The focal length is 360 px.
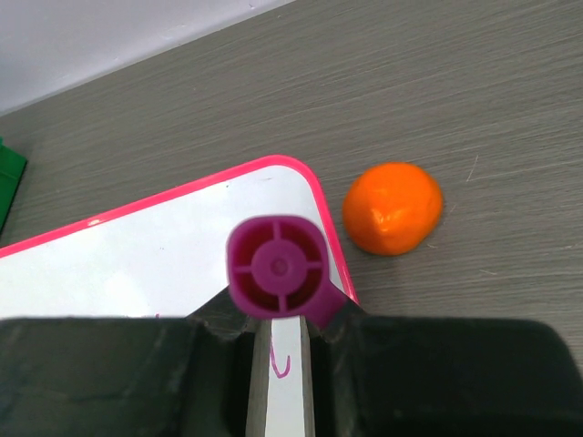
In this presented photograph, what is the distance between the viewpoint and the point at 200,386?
0.041 metres

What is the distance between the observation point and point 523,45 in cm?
34.5

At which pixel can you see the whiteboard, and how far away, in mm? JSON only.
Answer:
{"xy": [164, 264], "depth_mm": 215}

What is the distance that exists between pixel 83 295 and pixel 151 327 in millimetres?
227

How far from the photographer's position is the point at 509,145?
1.034ft

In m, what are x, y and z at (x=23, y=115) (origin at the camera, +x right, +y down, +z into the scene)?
(-0.535, -0.205, 0.701)

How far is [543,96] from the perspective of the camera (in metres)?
0.320

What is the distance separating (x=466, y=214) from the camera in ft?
1.012

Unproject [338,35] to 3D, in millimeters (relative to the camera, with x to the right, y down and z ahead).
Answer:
(57, -230, 447)

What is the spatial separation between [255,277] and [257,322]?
1.8 cm

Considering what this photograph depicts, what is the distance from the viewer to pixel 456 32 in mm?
381

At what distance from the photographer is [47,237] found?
21.9 centimetres

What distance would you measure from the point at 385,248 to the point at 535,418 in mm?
268

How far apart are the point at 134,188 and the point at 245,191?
34.5 cm

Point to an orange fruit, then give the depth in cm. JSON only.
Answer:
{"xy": [393, 208], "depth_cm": 27.8}

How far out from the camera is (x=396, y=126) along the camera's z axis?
367 mm

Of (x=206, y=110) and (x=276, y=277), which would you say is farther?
(x=206, y=110)

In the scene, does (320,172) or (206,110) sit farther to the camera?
(206,110)

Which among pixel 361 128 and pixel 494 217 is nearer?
pixel 494 217
